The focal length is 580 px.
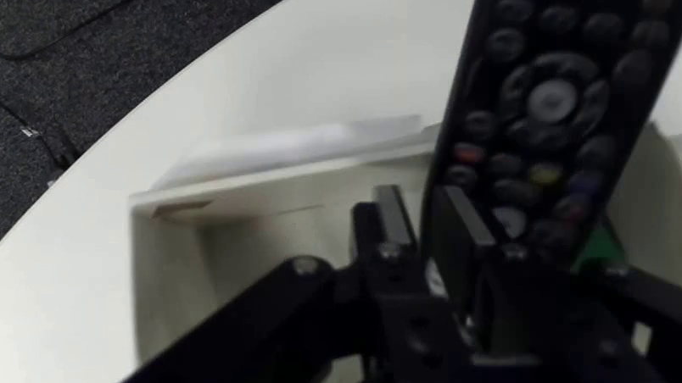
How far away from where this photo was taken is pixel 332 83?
0.295 metres

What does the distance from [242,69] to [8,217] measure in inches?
37.21

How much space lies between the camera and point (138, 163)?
0.292 meters

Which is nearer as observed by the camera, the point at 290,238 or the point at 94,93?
the point at 290,238

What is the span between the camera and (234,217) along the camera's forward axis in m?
0.270

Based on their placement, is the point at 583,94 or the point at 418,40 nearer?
the point at 583,94

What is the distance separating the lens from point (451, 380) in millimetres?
85

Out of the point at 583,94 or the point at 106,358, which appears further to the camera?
the point at 106,358

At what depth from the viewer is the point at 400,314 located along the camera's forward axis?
10.0cm

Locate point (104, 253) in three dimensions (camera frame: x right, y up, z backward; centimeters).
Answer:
(-11.9, -3.1, -28.7)

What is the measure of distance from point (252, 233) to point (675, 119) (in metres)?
0.212

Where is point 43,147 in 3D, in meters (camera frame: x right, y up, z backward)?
(-0.561, 0.084, -1.058)

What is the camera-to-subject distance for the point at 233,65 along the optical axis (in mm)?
297

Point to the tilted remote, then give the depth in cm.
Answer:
(554, 75), 15.5 cm

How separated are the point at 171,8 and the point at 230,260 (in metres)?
0.935

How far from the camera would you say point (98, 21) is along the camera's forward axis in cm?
108.4

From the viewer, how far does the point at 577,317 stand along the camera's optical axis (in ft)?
0.337

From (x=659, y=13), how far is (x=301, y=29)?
0.187m
